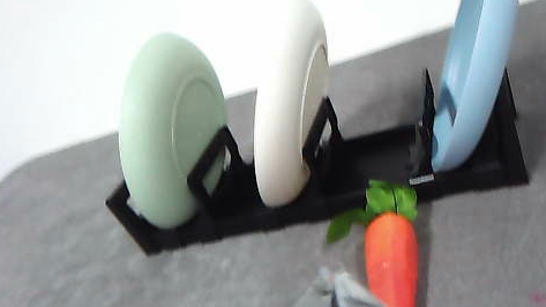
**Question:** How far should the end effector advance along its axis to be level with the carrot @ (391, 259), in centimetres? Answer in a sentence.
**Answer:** Moving straight along its axis, the tool tip reaches the level of the carrot @ (391, 259) after 21.2 centimetres.

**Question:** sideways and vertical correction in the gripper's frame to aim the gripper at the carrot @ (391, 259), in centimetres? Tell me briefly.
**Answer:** You'd move 4.1 centimetres to the right and 11.1 centimetres down.

